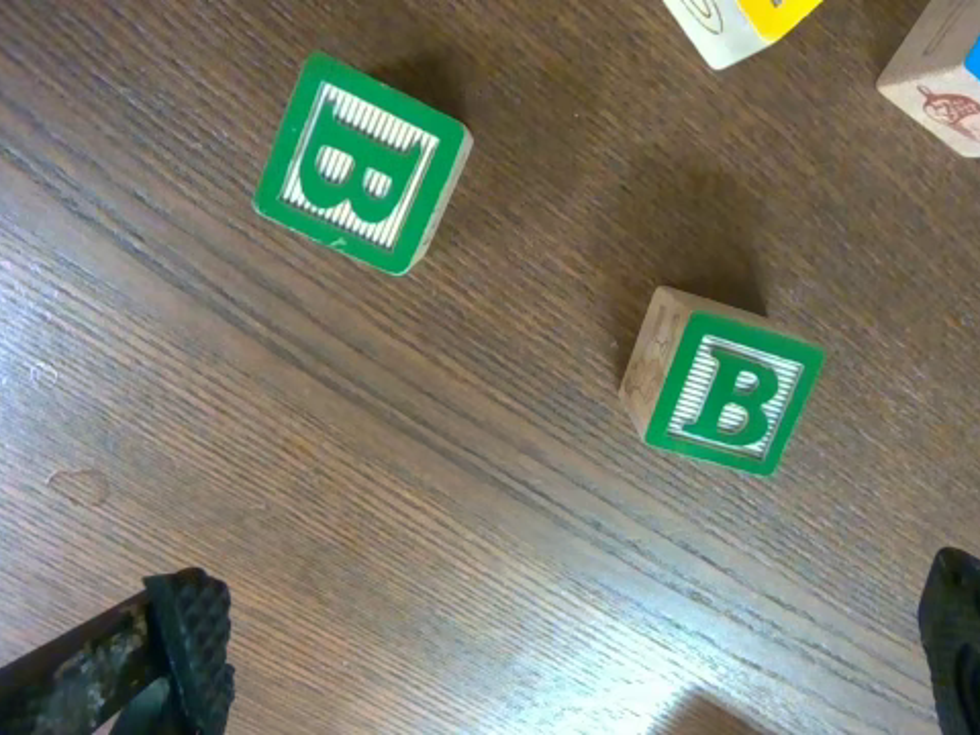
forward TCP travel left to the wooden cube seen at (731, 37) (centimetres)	7.5
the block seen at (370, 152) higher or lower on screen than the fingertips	higher
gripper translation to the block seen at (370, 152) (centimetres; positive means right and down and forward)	(-3.3, -5.5, +5.4)
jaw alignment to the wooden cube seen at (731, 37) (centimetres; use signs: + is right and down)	(+3.6, -7.4)
